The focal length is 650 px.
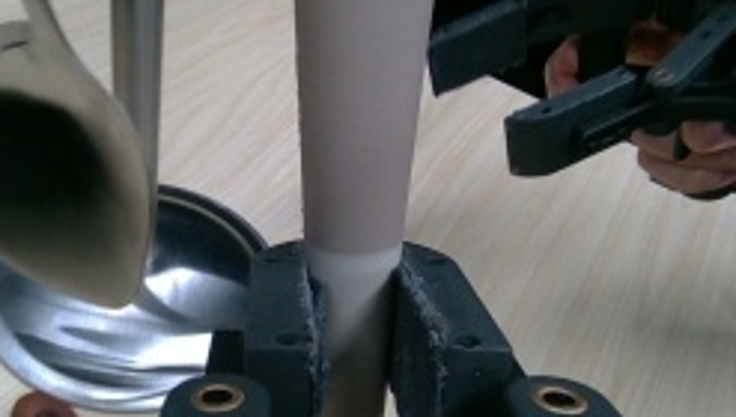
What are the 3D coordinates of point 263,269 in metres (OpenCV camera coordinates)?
(-0.016, 0.009, 0.095)

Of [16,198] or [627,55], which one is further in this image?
[627,55]

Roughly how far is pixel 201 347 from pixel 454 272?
22.3 centimetres

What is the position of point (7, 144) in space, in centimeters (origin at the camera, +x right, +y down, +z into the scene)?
(-11.5, -2.1, 19.5)

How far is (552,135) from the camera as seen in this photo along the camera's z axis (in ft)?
0.679

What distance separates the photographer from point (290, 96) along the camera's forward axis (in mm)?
479

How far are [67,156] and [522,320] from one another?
0.263 meters

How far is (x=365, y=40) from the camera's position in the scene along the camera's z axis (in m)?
0.077

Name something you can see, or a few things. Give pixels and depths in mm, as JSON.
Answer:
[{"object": "cream spoon", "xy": [362, 78], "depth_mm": 79}, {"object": "metal spoon", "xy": [49, 198], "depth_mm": 197}]

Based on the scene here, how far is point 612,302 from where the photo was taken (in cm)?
39.8

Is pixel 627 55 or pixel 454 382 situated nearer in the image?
pixel 454 382

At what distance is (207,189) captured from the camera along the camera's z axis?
0.382m

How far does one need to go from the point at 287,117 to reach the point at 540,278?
201 millimetres

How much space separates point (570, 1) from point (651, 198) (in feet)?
0.904

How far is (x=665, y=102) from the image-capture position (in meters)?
0.208

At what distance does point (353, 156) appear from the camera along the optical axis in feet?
0.276

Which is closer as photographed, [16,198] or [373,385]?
[373,385]

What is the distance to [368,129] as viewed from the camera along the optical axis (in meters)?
0.083
